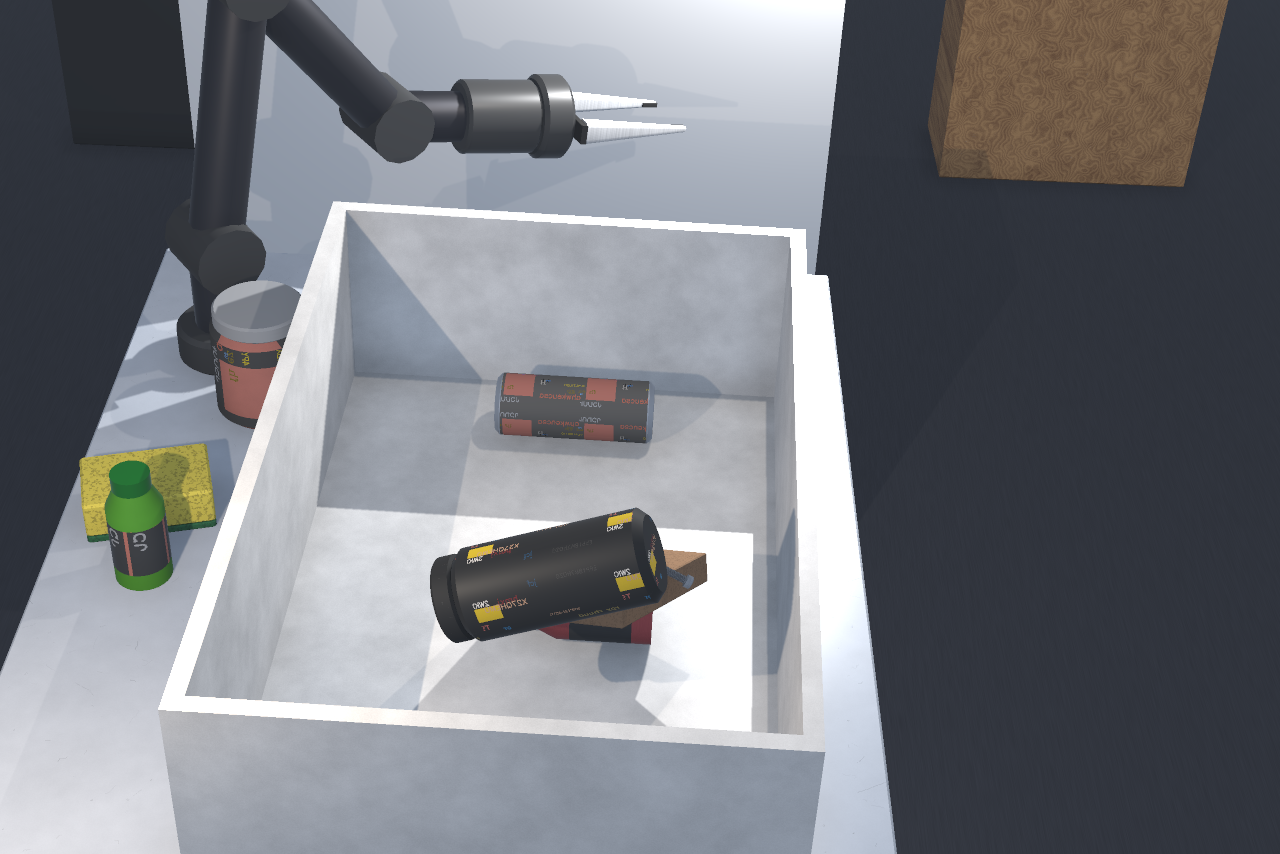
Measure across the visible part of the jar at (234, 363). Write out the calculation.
Actual span: about 11.5 cm
Edges: (219, 408), (262, 281)
Apparent span = sqrt((262 - 219)^2 + (408 - 281)^2) = 134 px
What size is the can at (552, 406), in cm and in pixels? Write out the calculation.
Actual span: about 13.3 cm
Edges: (495, 403), (653, 412)
Apparent span = sqrt((653 - 495)^2 + (412 - 403)^2) = 158 px
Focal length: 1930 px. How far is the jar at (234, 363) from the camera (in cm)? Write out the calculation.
Distance from the camera = focal length * actual span / apparent span = 1930 * 11.5 / 134 = 165.6 cm
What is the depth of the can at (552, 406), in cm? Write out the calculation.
Distance from the camera = focal length * actual span / apparent span = 1930 * 13.3 / 158 = 162.5 cm
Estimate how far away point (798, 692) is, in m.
1.223
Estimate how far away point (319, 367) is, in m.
1.550
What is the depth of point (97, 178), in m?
3.341
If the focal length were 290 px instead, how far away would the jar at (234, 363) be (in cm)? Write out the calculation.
Distance from the camera = focal length * actual span / apparent span = 290 * 11.5 / 134 = 24.9 cm
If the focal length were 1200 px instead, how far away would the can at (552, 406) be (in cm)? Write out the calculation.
Distance from the camera = focal length * actual span / apparent span = 1200 * 13.3 / 158 = 101.0 cm
